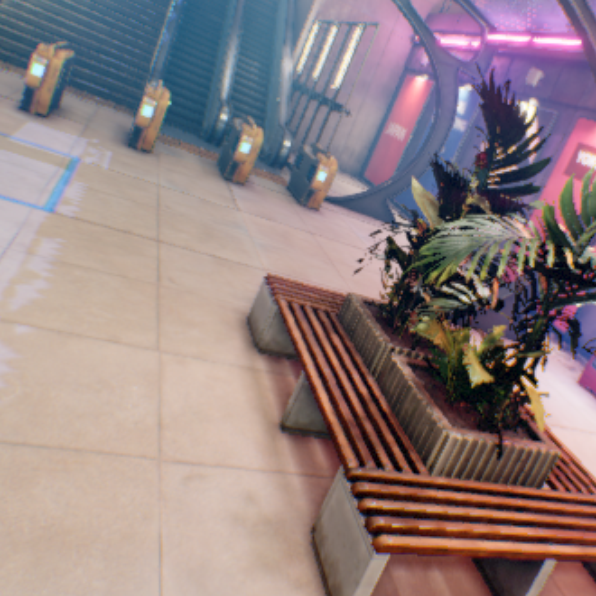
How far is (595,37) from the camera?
8097 mm

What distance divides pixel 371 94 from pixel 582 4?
1507 centimetres

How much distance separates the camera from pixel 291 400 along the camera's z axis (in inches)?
204

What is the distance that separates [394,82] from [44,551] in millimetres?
21981

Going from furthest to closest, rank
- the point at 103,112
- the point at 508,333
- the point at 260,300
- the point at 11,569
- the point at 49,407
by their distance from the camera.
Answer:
1. the point at 103,112
2. the point at 508,333
3. the point at 260,300
4. the point at 49,407
5. the point at 11,569

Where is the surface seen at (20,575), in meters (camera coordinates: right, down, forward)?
(-1.31, 1.34, 3.34)

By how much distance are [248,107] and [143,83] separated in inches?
140

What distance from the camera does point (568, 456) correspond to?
207 inches

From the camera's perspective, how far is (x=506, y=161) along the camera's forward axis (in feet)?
18.2

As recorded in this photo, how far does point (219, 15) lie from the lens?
857 inches

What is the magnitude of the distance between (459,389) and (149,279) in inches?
156

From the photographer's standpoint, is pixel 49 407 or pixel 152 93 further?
pixel 152 93

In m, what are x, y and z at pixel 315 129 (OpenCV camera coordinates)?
(0.79, -6.75, 22.59)

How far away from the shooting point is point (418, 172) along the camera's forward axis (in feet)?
52.9

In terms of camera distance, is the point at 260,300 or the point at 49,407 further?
the point at 260,300

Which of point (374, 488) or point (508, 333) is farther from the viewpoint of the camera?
point (508, 333)

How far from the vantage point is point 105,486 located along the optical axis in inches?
159

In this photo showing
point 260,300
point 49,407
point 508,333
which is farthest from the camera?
point 508,333

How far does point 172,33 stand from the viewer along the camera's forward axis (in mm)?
18401

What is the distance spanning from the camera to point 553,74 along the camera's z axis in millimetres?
13296

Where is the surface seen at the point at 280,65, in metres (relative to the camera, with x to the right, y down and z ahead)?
(-0.52, -8.38, 20.42)

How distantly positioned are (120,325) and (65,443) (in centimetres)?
177

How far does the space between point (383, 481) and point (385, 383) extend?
127 centimetres
